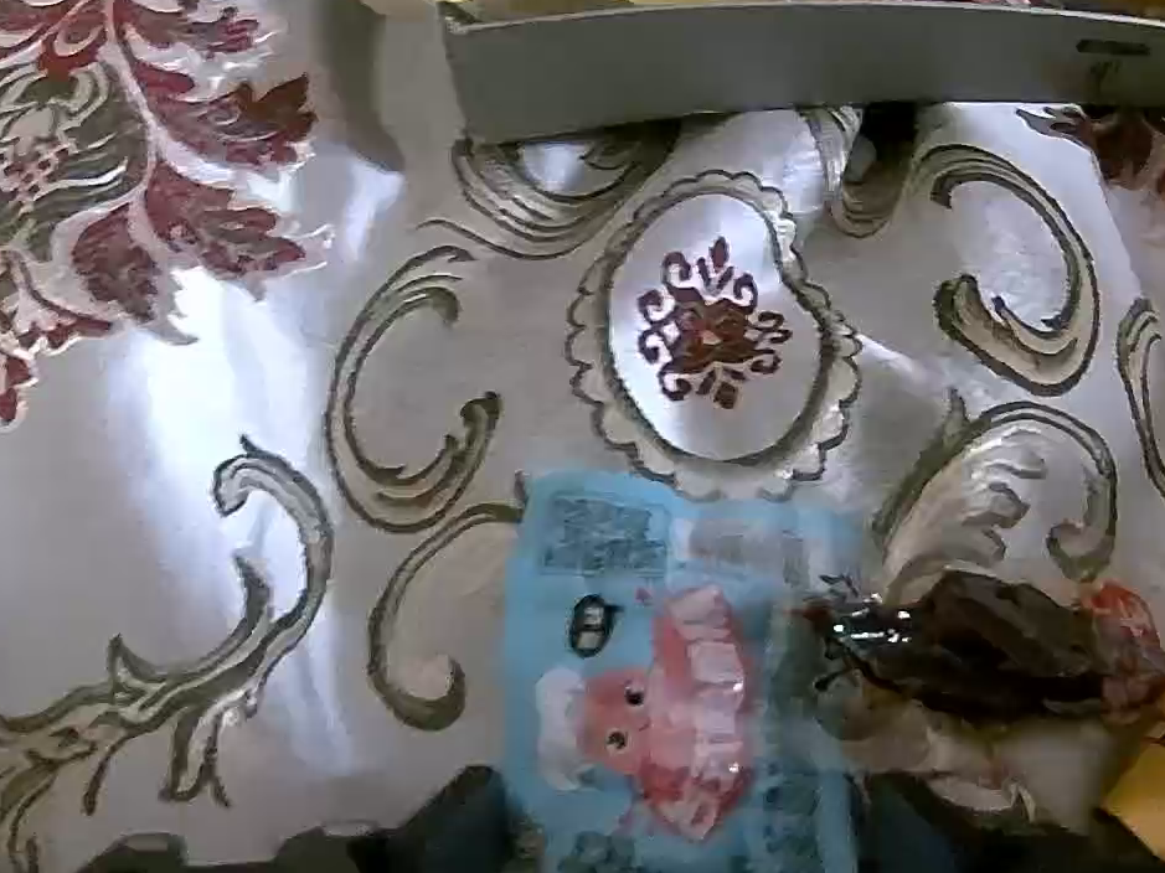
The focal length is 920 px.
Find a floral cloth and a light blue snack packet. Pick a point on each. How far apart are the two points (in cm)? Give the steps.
Floral cloth: at (17, 608), depth ≈ 13.7 cm
Light blue snack packet: at (686, 799), depth ≈ 14.5 cm
Offset across the image ≈ 12.7 cm
Depth offset = 14.5 - 13.7 = 0.8 cm
Straight-line distance = √(offset across the image² + depth offset²) = √(12.7² + 0.8²) = 12.7 cm
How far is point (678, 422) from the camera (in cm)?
18.0
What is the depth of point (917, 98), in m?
0.214
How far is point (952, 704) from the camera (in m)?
0.163
